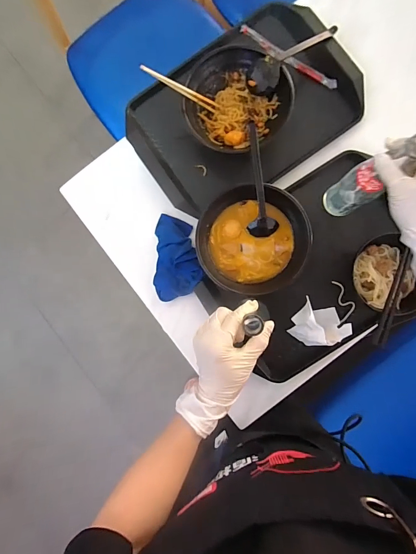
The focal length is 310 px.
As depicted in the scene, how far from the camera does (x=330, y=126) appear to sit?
0.628 metres

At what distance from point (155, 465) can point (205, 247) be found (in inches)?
13.35

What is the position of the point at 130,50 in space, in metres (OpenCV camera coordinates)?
(-0.247, -0.726, 1.010)

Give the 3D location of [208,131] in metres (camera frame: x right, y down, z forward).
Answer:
(0.001, -0.273, 0.591)

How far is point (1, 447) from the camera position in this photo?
1.652 m

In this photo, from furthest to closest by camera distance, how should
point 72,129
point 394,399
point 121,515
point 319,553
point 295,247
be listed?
point 72,129 → point 394,399 → point 295,247 → point 121,515 → point 319,553

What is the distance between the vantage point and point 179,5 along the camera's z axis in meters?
0.977

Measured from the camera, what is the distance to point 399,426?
2.345 feet

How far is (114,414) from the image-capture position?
4.539 ft

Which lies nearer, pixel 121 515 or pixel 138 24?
pixel 121 515

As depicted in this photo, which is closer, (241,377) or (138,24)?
(241,377)

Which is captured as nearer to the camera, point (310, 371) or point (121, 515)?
point (121, 515)

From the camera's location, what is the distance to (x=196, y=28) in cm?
101.0

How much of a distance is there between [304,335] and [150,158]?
43.4cm

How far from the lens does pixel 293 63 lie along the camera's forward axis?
0.603 meters

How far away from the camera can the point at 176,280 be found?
0.583 metres

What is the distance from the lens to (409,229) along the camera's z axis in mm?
381

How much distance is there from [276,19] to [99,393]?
4.619ft

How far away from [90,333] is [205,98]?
41.77 inches

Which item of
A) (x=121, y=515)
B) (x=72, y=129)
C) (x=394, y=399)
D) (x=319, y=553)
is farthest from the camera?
(x=72, y=129)

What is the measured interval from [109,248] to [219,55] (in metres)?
0.402

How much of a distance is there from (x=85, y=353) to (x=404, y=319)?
46.70 inches

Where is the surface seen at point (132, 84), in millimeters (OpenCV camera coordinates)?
(-247, -633, 1034)
